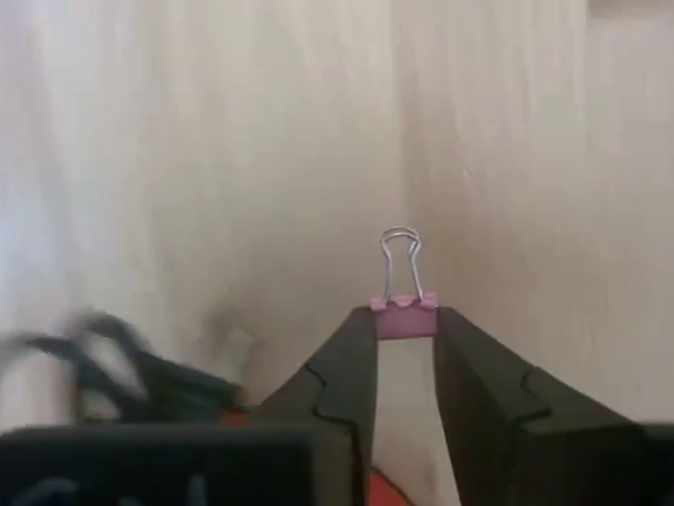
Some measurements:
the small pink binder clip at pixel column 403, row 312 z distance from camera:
10.4cm
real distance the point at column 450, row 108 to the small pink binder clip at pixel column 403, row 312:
5.2cm
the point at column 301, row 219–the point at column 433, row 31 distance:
5.7cm
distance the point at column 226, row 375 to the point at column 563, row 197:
10.3cm
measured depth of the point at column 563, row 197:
11.2cm
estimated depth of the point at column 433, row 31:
10.9cm
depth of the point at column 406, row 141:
11.4cm
